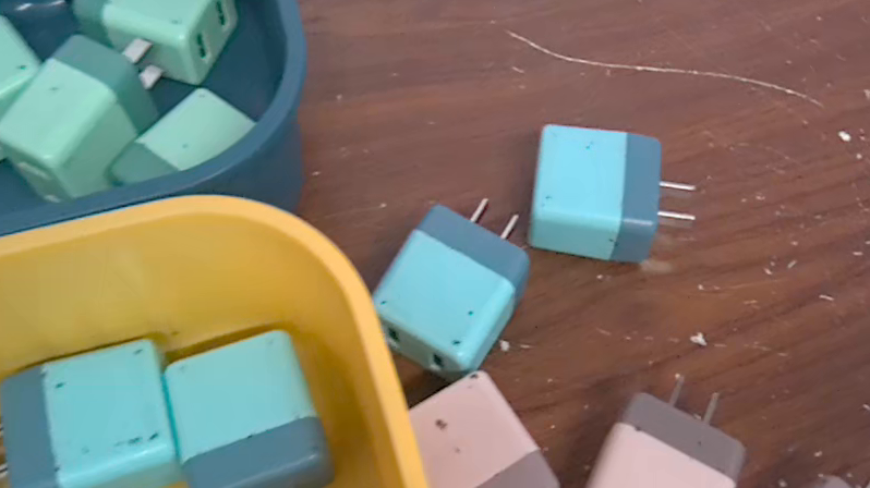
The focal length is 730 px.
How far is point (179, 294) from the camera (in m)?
0.230
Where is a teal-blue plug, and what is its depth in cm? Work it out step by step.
Position in the image: (451, 287)
Edge pixels: (399, 252), (509, 318)
Span in pixels = sqrt((509 - 399)**2 + (318 - 252)**2) = 128 px
Real span ~ 4.3 cm
Distance = focal length * real span / span in pixels = 730 * 4.3 / 128 = 24.5 cm
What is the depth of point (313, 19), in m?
0.321
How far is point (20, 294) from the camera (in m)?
0.209
